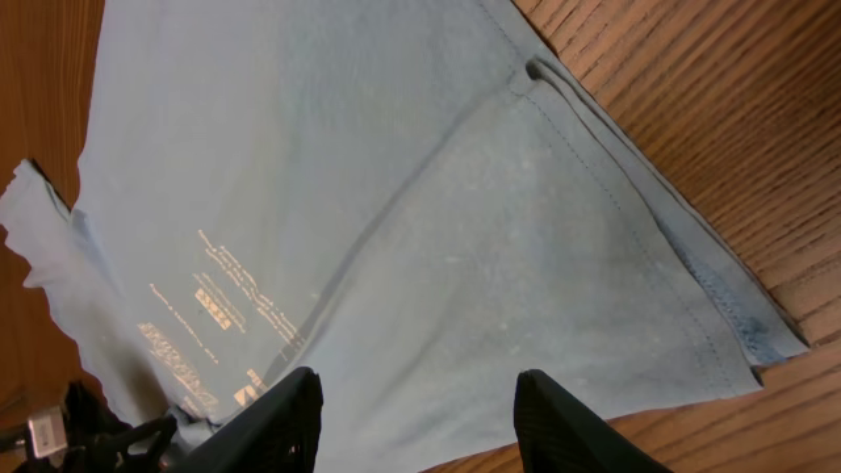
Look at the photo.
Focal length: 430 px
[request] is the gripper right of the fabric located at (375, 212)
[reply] yes
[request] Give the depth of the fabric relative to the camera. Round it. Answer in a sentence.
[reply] The distance between the camera and the fabric comes out to 0.23 m.
